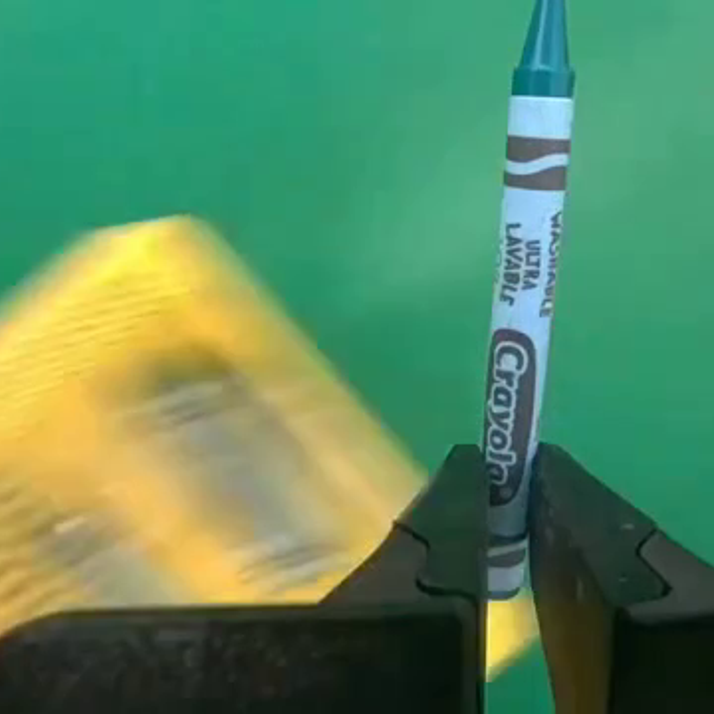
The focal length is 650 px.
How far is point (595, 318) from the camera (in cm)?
23.7
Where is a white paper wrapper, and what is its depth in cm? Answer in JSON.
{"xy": [518, 340], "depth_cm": 9.2}
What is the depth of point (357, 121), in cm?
20.5
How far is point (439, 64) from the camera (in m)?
0.208
